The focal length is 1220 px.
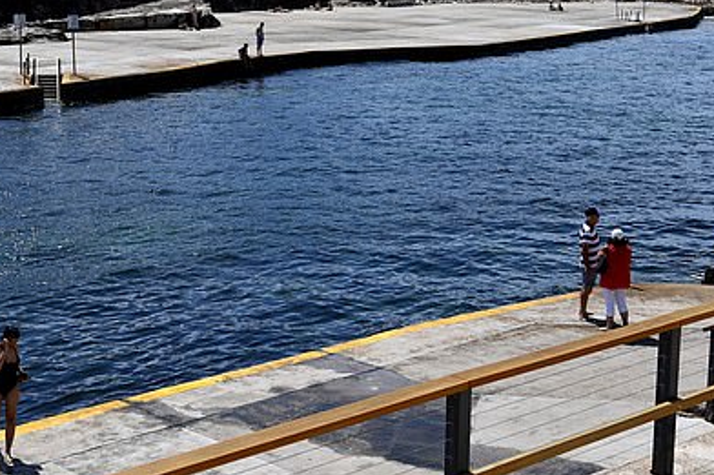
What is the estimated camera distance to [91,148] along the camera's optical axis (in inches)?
1583

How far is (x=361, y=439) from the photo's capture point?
36.0 ft

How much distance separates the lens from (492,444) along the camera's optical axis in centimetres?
1065

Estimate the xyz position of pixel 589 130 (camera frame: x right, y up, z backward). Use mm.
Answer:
(8962, 4155, -47471)

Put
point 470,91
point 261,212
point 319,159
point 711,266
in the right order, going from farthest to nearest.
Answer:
point 470,91, point 319,159, point 261,212, point 711,266

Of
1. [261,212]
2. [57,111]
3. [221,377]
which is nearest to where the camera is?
[221,377]

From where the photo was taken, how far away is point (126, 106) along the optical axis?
164ft

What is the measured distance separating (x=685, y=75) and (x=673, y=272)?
44.3m

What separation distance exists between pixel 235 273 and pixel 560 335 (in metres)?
9.86

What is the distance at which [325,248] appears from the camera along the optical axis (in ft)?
89.7

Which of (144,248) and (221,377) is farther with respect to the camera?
(144,248)

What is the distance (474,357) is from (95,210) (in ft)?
58.9

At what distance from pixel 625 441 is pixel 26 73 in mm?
42730

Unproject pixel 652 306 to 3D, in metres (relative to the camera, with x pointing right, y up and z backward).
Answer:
(4.48, -1.04, -18.73)

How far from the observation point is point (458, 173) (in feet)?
123

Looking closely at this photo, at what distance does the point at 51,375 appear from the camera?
1822 cm

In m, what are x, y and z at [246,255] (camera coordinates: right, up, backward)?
(-2.38, -0.39, -26.43)

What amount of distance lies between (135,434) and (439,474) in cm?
352

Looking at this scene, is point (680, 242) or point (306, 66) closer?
point (680, 242)

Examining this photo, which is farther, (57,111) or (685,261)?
(57,111)

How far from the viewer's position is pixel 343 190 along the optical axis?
3442cm

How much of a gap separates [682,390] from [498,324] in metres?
4.33

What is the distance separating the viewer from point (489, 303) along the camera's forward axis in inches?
910
